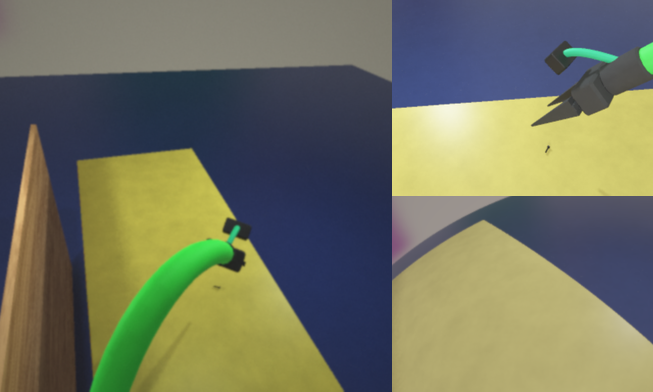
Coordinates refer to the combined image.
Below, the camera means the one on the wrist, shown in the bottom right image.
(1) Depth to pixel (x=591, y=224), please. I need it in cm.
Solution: 206.0 cm.
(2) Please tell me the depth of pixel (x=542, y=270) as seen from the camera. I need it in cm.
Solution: 39.9 cm.
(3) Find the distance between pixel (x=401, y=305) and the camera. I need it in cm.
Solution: 52.2 cm.
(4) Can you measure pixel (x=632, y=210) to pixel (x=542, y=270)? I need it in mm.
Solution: 2586 mm.
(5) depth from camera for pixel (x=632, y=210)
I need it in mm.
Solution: 2206 mm.
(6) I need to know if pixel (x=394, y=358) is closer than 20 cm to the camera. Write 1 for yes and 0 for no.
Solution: 0
